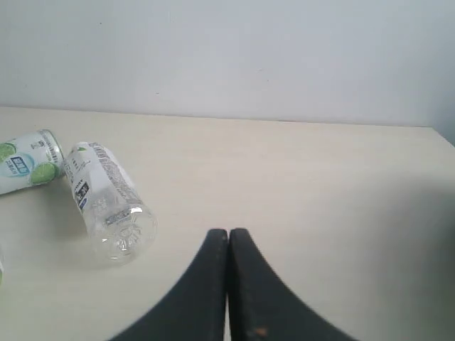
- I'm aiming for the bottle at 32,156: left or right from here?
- Left, as far as I can tell.
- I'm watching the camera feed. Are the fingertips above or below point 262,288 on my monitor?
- In the photo, the fingertips are above point 262,288.
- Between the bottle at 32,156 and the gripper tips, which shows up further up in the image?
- In the image, the bottle at 32,156 appears further up.
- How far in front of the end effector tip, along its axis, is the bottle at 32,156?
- 0.325 m.
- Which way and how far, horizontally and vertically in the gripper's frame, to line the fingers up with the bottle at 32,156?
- The gripper should go 0.244 m to the left and 0.085 m down.
